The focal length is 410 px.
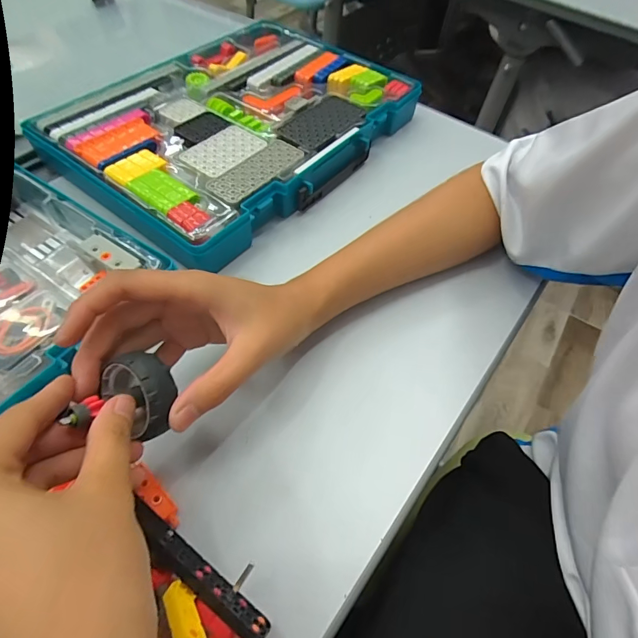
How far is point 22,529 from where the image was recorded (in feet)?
0.443

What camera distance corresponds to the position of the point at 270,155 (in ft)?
1.296

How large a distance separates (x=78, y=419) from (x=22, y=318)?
0.124m

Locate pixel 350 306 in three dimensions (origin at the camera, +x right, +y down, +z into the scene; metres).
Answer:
(0.025, -0.010, 0.321)

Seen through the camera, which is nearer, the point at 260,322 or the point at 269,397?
the point at 260,322

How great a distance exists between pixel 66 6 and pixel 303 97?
422 mm

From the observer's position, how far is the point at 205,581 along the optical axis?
0.210 metres

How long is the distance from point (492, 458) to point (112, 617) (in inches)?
14.86

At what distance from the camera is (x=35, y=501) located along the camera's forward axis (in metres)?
0.145

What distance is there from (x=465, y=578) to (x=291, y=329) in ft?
0.756

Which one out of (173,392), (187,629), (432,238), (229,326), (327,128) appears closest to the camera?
(187,629)

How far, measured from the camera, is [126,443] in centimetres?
19.2

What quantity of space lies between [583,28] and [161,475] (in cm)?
102.0

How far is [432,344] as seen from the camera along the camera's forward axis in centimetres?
33.3

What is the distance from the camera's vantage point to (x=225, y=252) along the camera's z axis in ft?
1.112

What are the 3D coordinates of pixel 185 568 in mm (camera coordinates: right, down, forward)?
(-69, 129, 210)

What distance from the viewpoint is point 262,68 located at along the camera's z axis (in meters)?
0.486

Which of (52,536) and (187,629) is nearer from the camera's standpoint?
(52,536)

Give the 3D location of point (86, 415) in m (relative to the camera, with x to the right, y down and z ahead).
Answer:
(-0.117, 0.048, 0.203)

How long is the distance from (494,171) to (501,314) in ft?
0.394

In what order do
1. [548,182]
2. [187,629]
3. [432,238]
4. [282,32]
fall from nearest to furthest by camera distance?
[187,629], [548,182], [432,238], [282,32]

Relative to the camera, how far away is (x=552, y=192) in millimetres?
289
